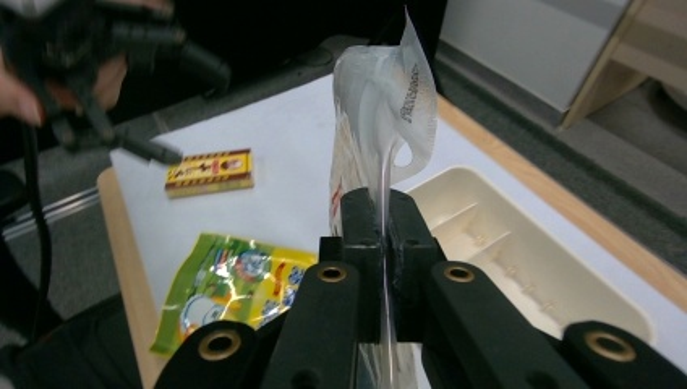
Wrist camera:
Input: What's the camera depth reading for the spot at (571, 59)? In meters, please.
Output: approx. 1.3 m
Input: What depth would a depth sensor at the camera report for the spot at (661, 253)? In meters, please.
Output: approx. 1.1 m
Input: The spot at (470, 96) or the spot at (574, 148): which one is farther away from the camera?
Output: the spot at (470, 96)
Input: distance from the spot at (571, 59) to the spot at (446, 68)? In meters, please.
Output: approx. 0.6 m
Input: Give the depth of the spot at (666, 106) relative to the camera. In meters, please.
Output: approx. 1.5 m
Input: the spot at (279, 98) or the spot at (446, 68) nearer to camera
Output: the spot at (279, 98)
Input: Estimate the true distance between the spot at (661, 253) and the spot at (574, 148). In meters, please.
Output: approx. 0.5 m
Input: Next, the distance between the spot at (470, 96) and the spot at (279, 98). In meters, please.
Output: approx. 1.3 m
